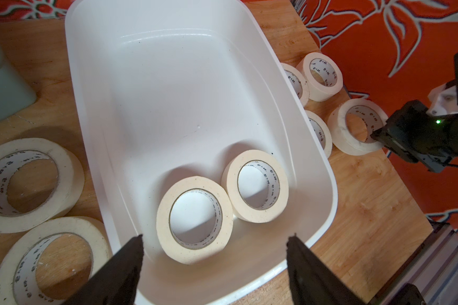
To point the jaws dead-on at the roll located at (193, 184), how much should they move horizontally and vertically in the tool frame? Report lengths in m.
left by 0.028, down by 0.088
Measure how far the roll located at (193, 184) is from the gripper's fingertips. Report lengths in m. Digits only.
0.183
